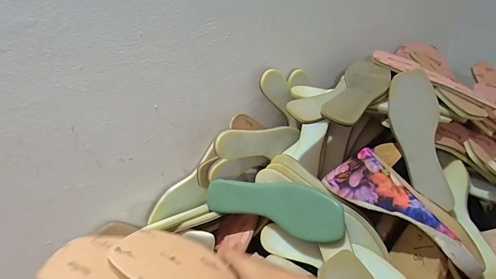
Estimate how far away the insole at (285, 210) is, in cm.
52.6
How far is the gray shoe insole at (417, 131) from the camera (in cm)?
53.8
